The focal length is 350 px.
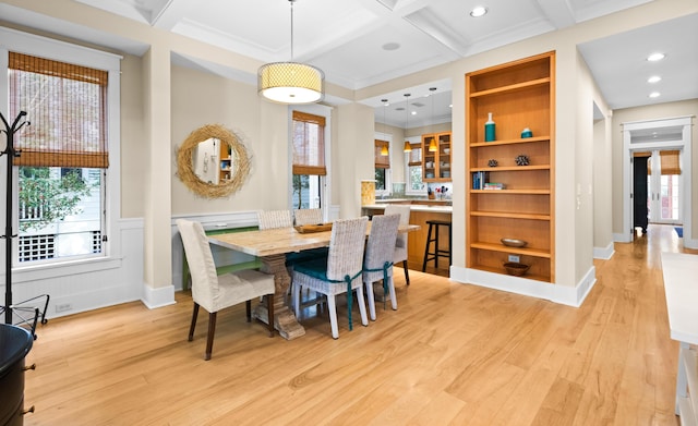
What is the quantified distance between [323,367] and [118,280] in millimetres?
2618

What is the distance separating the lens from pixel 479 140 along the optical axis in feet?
14.7

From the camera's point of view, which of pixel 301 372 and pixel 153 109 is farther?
pixel 153 109

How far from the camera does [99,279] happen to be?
140 inches

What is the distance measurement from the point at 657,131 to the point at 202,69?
332 inches

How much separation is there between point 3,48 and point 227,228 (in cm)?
257

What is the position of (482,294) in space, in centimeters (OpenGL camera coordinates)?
(149, -91, -393)

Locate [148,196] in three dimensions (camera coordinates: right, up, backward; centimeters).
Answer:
(-207, 17, -364)

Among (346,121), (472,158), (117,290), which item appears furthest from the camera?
(346,121)

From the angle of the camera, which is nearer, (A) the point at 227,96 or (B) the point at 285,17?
(B) the point at 285,17

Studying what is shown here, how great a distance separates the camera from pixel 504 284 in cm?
407

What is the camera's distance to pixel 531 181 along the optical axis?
4039 mm

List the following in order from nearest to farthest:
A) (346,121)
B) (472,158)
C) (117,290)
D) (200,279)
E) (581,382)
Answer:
(581,382) → (200,279) → (117,290) → (472,158) → (346,121)

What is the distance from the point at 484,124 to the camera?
4.37 m

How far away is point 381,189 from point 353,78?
3.60 m

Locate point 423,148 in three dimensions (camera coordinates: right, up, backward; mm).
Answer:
(1717, 1479, -8086)

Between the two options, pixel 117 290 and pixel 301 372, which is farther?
pixel 117 290

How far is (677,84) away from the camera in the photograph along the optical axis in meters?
5.07

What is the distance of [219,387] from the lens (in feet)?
6.97

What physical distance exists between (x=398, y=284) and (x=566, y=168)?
223 centimetres

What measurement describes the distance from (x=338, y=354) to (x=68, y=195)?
119 inches

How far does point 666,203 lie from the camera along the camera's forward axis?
37.5ft

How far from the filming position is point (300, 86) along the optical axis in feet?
9.76
